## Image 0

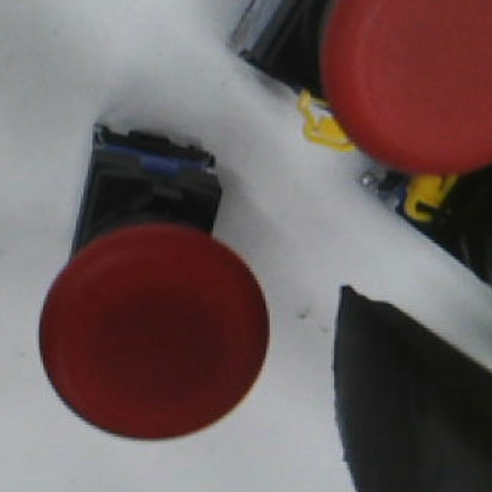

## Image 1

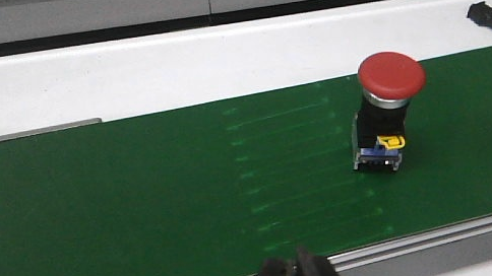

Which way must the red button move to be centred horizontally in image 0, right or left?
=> right
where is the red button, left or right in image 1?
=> right
